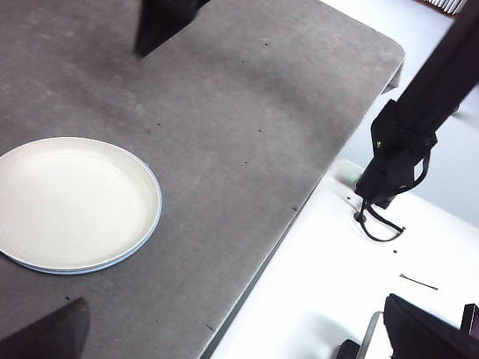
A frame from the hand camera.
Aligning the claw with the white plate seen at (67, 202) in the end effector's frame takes 22 cm left and 9 cm down.
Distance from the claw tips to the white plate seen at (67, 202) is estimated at 44 cm.
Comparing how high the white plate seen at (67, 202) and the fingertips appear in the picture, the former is higher.
